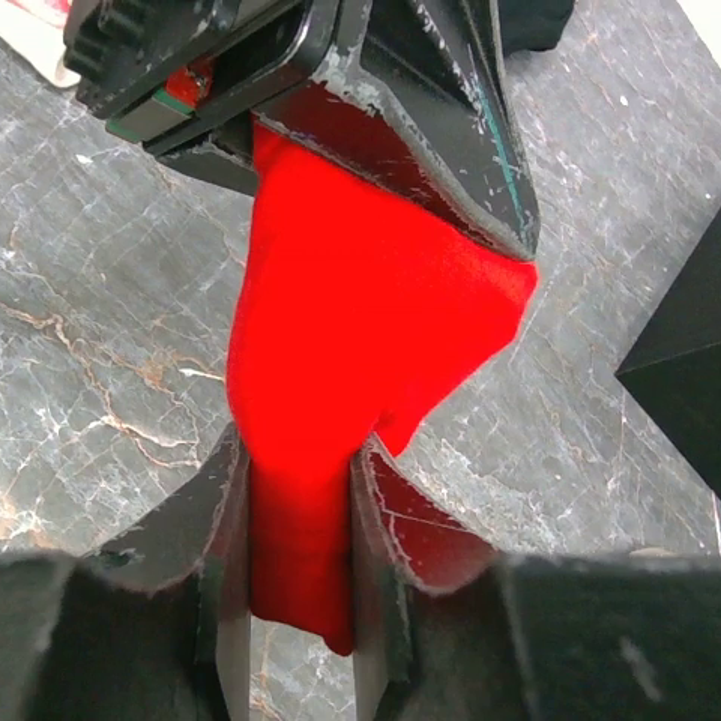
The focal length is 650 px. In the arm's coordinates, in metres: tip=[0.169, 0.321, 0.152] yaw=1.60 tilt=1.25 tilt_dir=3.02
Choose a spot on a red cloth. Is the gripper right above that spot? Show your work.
Red cloth: pixel (382, 304)
Spot straight below the gripper: (303, 435)
Offset right in the image ~ 0.002 m
Offset up in the image ~ 0.019 m
Image right, in the arm's axes = (cos(yaw), sin(yaw)) = (cos(1.60), sin(1.60)) = (-0.029, 1.000)
Image up, in the arm's axes = (-sin(yaw), cos(yaw)) = (-1.000, -0.029)
Move = offset right * image right + offset up * image up = 0.002 * (-0.029, 1.000) + 0.019 * (-1.000, -0.029) = (-0.019, 0.001) m
New position = tip + move = (0.169, 0.321) + (-0.019, 0.001) = (0.150, 0.322) m
Distance to move = sqrt((-0.019)**2 + 0.001**2) = 0.019 m
Lined up (within 0.02 m)? 0.019 < 0.02, so yes
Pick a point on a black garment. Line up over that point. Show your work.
Black garment: pixel (541, 36)
Spot straight below the gripper: (303, 435)
Offset right in the image ~ 0.212 m
Offset up in the image ~ 0.305 m
Image right, in the arm's axes = (cos(yaw), sin(yaw)) = (cos(1.60), sin(1.60)) = (-0.029, 1.000)
Image up, in the arm's axes = (-sin(yaw), cos(yaw)) = (-1.000, -0.029)
Move = offset right * image right + offset up * image up = 0.212 * (-0.029, 1.000) + 0.305 * (-1.000, -0.029) = (-0.311, 0.203) m
New position = tip + move = (0.169, 0.321) + (-0.311, 0.203) = (-0.142, 0.524) m
Distance to move = sqrt((-0.311)**2 + 0.203**2) = 0.371 m
Lined up before moving (within 0.02 m)? 0.371 >= 0.02, so no
